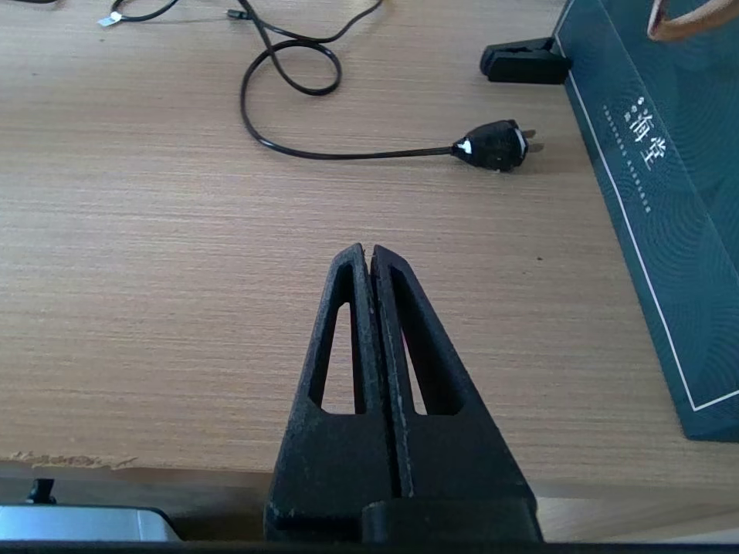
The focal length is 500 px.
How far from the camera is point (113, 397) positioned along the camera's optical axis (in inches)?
8.93

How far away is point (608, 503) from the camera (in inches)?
9.86

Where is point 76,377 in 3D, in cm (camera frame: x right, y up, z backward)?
(-14.2, -4.9, -23.0)

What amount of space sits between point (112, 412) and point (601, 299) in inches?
10.17

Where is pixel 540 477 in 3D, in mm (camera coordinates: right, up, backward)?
(77, -90, -231)

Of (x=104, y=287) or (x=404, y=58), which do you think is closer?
(x=104, y=287)

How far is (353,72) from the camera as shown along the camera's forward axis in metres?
0.36

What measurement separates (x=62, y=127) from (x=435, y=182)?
0.24 m

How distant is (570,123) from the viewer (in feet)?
1.16

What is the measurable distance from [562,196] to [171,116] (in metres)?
0.26

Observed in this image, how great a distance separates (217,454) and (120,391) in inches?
2.25

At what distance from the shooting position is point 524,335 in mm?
267

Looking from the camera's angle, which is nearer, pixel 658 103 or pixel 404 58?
pixel 658 103

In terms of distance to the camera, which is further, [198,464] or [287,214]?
[287,214]

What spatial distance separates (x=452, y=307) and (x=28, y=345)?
0.717 ft

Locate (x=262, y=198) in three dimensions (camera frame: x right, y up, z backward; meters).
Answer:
(-0.064, 0.047, -0.296)

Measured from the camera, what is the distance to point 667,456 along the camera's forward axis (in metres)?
0.24

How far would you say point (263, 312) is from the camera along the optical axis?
25.7cm

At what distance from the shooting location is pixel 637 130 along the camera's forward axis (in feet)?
0.97

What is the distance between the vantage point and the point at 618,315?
0.28 meters

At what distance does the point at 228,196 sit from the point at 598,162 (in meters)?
0.23
